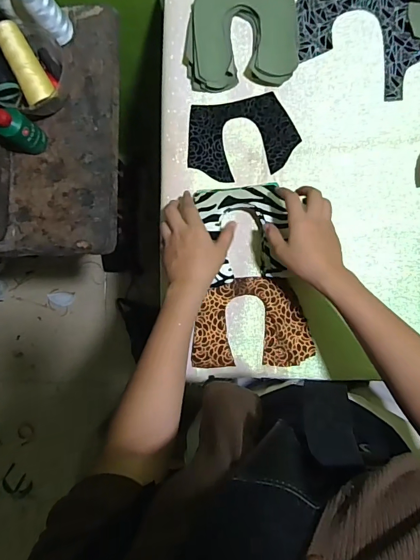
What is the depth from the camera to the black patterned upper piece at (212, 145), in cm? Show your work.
Edges: (188, 138), (301, 138)
Real size across the view ≈ 16.6 cm
Size in pixels = 301 − 188 = 113 px
Focal length ≈ 390 px
Distance from the camera = focal length × real size / size in pixels = 390 × 16.6 / 113 = 57.3 cm
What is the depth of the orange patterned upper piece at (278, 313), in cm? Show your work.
Edges: (191, 347), (315, 347)
Real size across the view ≈ 17.8 cm
Size in pixels = 315 − 191 = 124 px
Distance from the camera = focal length × real size / size in pixels = 390 × 17.8 / 124 = 56.0 cm
